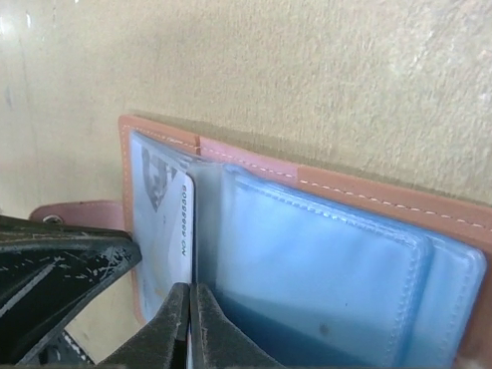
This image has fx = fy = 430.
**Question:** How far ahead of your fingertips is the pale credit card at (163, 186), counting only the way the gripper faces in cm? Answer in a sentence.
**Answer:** The along-axis distance from the fingertips to the pale credit card at (163, 186) works out to 3.2 centimeters.

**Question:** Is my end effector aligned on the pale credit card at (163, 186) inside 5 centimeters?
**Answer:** Yes.

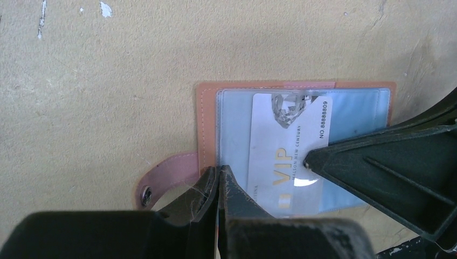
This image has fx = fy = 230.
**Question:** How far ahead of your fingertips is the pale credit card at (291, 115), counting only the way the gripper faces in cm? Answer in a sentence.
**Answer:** The along-axis distance from the fingertips to the pale credit card at (291, 115) works out to 3.1 centimeters.

